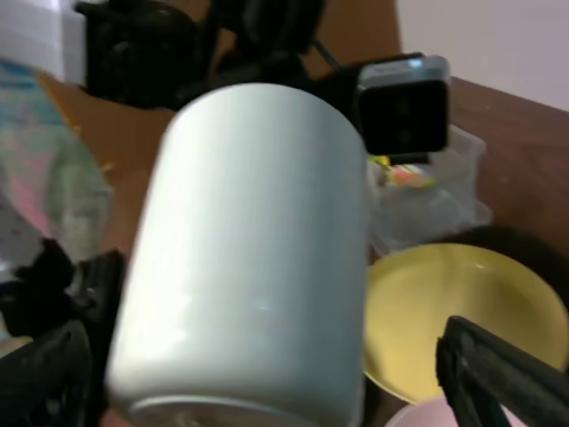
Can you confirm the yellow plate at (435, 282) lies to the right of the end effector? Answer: yes
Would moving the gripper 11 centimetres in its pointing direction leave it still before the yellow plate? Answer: yes
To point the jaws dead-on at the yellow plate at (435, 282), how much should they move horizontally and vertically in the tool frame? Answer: right 18.6 centimetres, then down 16.4 centimetres
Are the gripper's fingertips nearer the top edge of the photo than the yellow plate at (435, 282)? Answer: no
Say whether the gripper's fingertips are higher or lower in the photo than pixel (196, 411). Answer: higher
